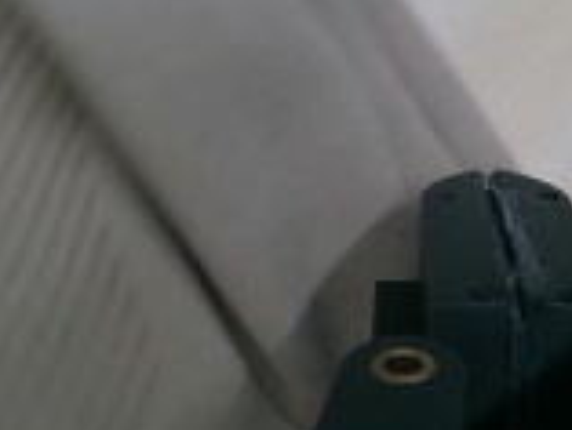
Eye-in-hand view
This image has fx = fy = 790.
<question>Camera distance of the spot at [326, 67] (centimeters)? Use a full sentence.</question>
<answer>The spot at [326, 67] lies at roughly 11.1 cm from the camera.</answer>
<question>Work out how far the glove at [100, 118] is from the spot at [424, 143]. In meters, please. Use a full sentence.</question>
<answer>The direct distance between the glove at [100, 118] and the spot at [424, 143] works out to 0.042 m.</answer>
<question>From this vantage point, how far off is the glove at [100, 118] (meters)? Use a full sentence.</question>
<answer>The camera sees the glove at [100, 118] at a depth of 0.106 m.</answer>
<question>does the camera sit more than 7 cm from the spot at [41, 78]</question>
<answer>yes</answer>
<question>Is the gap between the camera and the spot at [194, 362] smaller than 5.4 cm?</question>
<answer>no</answer>
